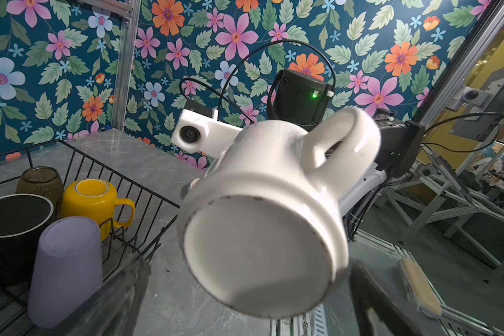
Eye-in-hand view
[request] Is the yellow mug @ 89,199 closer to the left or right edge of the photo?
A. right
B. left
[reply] B.
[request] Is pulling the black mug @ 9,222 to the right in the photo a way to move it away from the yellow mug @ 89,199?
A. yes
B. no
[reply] B.
